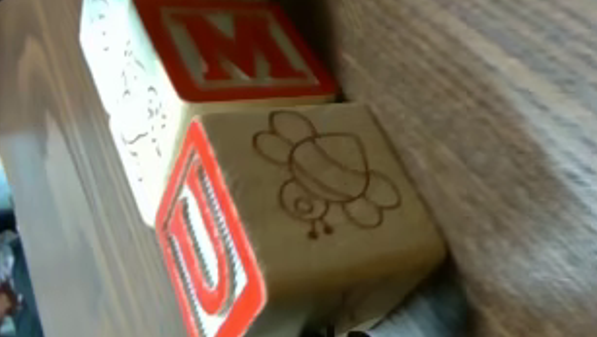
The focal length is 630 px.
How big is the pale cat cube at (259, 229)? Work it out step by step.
True size ≈ 4.1 cm
Opposite edges: (166, 261), (409, 180)
Size in pixels = sqrt((409 - 166)^2 + (261 - 180)^2) = 256 px
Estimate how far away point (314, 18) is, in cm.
11.6
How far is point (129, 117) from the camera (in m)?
0.112
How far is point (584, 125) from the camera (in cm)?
7.2
